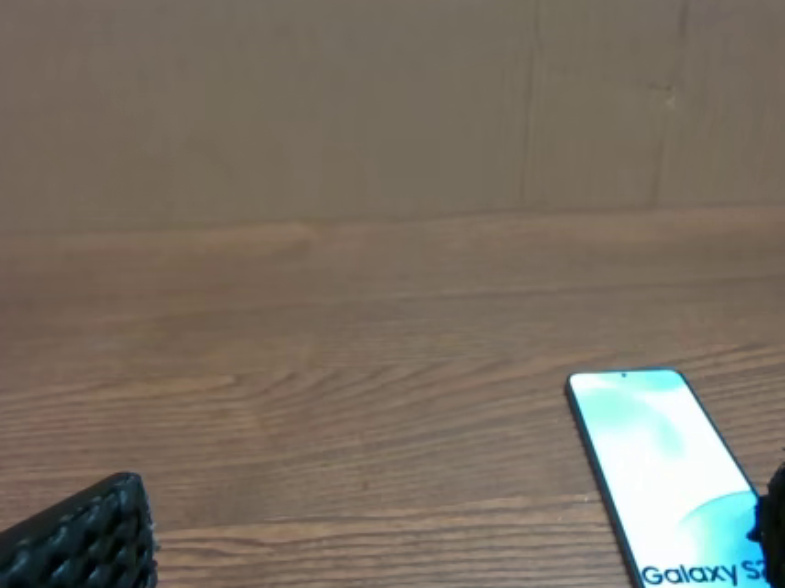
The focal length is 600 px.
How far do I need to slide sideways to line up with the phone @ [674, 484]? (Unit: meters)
About 0.119 m right.

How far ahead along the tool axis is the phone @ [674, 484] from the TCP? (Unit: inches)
The phone @ [674, 484] is 6.3 in ahead.

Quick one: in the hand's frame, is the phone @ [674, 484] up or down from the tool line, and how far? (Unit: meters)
Shift 0.148 m down.

